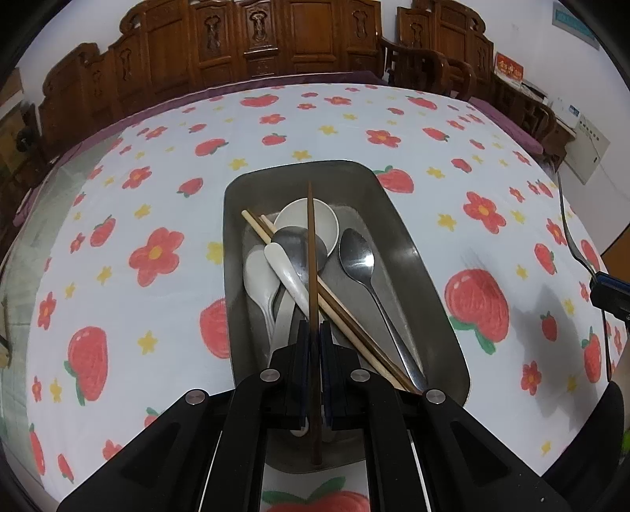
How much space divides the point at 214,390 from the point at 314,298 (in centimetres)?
10.2

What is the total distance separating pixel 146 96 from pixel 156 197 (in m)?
1.128

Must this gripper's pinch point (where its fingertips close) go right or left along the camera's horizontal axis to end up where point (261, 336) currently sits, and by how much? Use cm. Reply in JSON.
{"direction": "left", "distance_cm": 3.8}

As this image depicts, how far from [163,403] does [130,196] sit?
0.922ft

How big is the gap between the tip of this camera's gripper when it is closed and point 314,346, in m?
0.014

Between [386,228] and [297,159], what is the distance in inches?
6.50

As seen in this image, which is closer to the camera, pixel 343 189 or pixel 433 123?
pixel 343 189

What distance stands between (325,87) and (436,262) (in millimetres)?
498

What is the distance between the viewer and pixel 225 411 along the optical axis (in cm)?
6.8

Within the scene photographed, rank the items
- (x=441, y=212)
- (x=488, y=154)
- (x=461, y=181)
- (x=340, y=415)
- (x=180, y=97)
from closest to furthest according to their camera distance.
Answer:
1. (x=340, y=415)
2. (x=441, y=212)
3. (x=461, y=181)
4. (x=488, y=154)
5. (x=180, y=97)

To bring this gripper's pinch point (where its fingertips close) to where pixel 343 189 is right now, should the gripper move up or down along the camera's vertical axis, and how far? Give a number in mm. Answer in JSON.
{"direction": "up", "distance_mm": 108}

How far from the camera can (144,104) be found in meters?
0.791

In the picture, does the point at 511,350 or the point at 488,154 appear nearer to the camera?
the point at 511,350

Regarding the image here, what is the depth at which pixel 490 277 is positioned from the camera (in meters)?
0.199

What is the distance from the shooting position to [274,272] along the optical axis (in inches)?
6.57

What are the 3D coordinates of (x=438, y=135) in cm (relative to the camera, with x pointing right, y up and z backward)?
(22.4, 23.9, -34.8)

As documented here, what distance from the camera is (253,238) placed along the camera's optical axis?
8.40 inches

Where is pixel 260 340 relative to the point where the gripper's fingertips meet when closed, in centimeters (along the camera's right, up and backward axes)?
(-3.9, -1.8, -3.7)

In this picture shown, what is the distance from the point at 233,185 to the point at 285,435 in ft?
0.614

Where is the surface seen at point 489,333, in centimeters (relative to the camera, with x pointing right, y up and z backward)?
(15.7, -5.9, -17.0)

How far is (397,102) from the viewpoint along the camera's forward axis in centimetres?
42.3

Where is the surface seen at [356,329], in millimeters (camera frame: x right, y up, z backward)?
(29, -42, -161)

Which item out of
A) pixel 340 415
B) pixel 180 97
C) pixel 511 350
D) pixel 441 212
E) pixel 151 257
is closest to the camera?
pixel 340 415

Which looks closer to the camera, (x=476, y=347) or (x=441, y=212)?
(x=476, y=347)

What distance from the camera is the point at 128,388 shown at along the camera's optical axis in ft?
0.458

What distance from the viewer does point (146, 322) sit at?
17.2 cm

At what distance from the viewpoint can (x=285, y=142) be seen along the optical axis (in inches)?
12.12
